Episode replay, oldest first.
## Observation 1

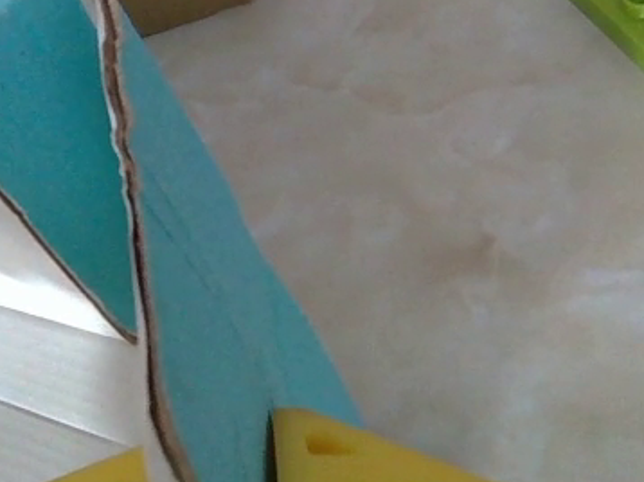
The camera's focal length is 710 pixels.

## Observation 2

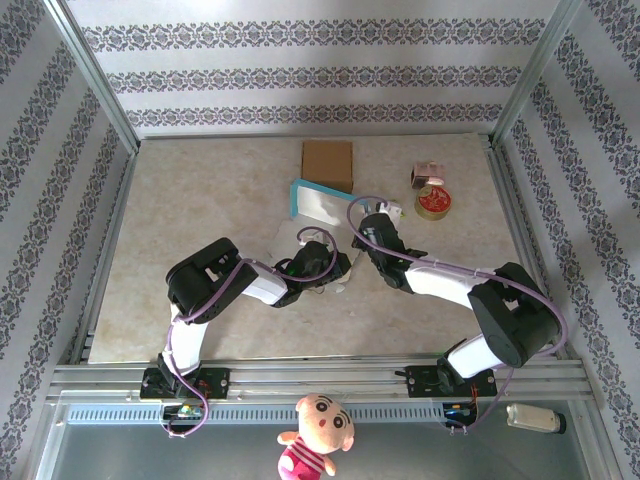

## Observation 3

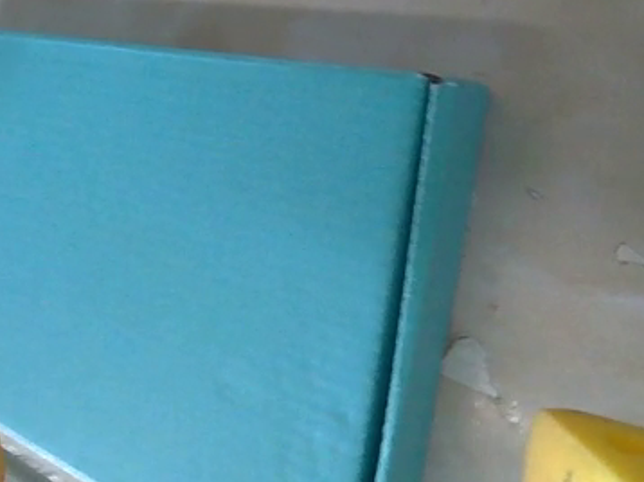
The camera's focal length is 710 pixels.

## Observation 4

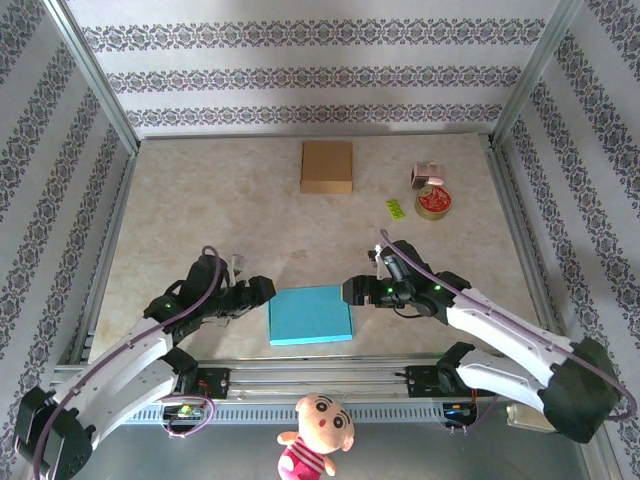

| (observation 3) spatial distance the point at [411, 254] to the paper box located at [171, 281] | 6.7 centimetres |
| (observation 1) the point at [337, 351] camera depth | 19.2 centimetres |
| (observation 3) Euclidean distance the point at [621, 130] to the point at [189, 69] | 10.0 centimetres |
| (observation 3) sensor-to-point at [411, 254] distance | 15.2 centimetres |
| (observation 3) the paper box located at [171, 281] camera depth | 18.4 centimetres |
